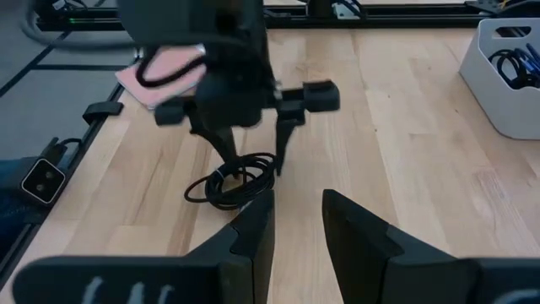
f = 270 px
Input: Distance the end effector must still advance to draw level with the grey-white bin @ (510, 105)? Answer in cm.
Output: approximately 25.7 cm
Input: The grey-white bin @ (510, 105), left or right of the fingertips, and how much? Answer in cm.
Output: 30.1 cm to the right
